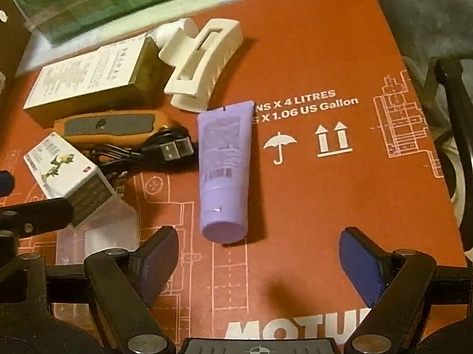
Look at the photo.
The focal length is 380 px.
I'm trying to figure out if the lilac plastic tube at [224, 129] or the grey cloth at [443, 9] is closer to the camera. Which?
The lilac plastic tube.
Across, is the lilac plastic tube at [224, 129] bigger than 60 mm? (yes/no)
No.
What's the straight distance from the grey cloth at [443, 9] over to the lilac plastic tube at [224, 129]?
49 cm.
